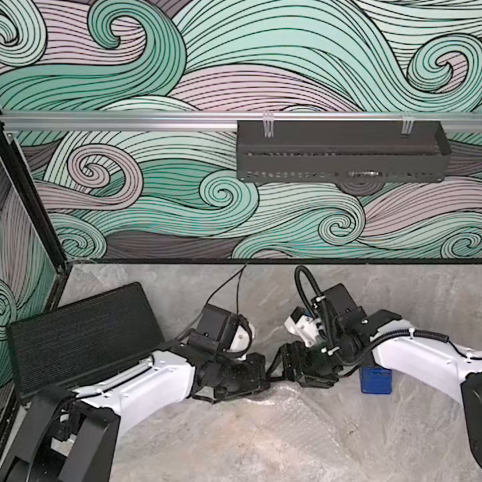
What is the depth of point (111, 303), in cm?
107.8
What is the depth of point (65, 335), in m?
1.022
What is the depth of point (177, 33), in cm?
86.5
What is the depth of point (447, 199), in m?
1.137
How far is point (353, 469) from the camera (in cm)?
89.2
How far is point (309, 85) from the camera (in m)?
0.932
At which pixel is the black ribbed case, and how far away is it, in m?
(50, 352), 0.996 m
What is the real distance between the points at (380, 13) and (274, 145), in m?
0.291
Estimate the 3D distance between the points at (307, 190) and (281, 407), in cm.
52.0
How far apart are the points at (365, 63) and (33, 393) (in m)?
0.885
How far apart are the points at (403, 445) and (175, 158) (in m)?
0.757
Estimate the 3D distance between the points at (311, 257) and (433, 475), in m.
0.623
